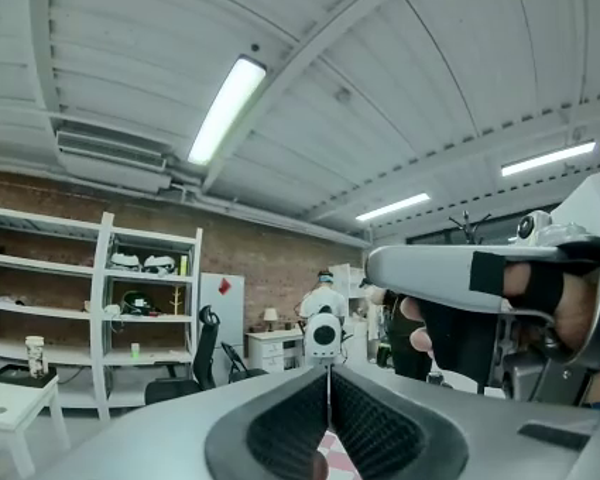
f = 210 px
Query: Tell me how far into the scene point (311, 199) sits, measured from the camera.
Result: 11.5 ft
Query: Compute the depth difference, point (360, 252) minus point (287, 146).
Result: 8.8 ft
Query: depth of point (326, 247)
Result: 14.2 ft
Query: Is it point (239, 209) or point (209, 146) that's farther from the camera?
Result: point (239, 209)
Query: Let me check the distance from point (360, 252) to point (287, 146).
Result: 11.1 ft
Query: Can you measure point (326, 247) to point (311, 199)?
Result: 4.0 ft
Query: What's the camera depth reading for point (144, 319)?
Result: 5.9 ft
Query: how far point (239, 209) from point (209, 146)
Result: 4.2 ft
